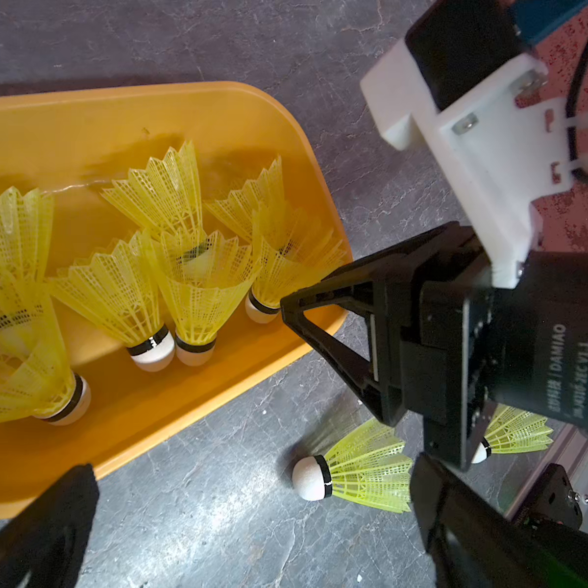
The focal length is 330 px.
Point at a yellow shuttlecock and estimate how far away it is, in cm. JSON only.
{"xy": [205, 272], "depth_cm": 21.9}
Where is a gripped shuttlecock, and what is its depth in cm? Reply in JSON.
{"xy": [362, 472], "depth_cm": 23.5}
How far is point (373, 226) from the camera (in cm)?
33.8
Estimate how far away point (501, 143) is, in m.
0.113
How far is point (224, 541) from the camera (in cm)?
22.3
